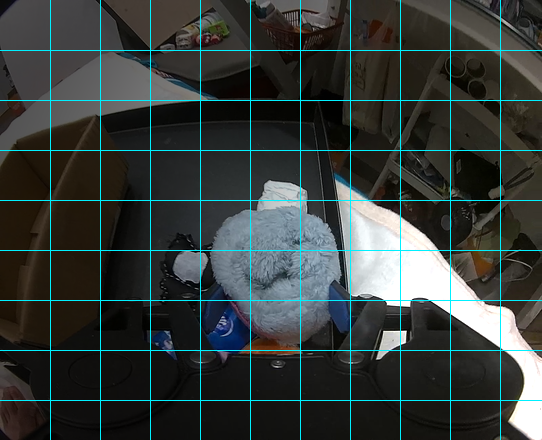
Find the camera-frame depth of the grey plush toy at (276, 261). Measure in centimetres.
12.4

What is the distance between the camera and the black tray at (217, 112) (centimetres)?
28.5

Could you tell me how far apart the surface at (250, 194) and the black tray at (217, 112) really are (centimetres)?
12.6

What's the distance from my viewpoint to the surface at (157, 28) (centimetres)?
48.9

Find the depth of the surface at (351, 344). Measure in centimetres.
6.2

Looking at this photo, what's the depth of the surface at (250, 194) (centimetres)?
24.6

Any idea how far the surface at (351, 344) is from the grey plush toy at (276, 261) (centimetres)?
6.7

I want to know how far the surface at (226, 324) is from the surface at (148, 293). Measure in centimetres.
8.0

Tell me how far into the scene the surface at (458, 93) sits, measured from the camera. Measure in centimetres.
31.8

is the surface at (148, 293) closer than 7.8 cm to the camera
No

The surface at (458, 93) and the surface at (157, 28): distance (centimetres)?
75.0

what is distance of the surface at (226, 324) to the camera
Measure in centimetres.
16.8

